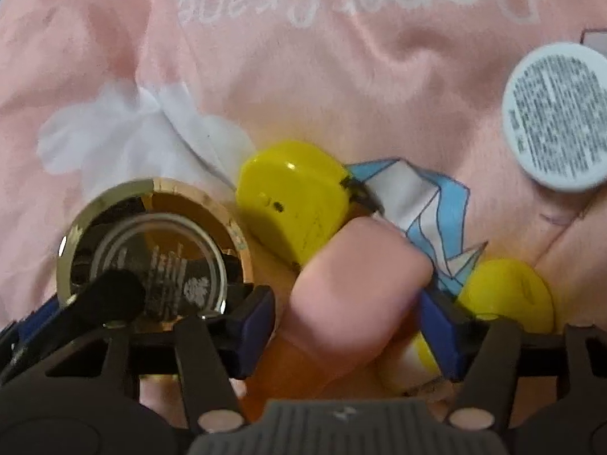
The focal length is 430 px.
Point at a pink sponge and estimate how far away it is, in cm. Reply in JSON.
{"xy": [359, 287], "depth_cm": 13.7}
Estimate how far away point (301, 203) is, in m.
0.164
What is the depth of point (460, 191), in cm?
14.4
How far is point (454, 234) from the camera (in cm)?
14.4
